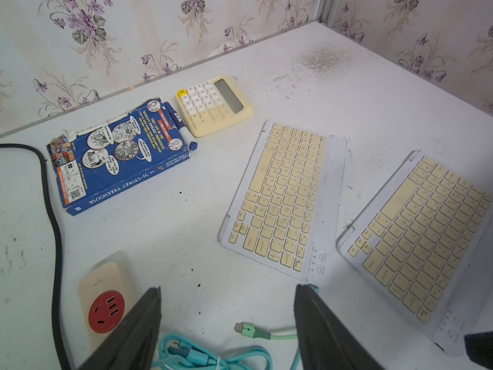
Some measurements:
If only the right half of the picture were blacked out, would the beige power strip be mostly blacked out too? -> No.
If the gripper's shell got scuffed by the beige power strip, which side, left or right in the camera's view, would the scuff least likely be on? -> Right.
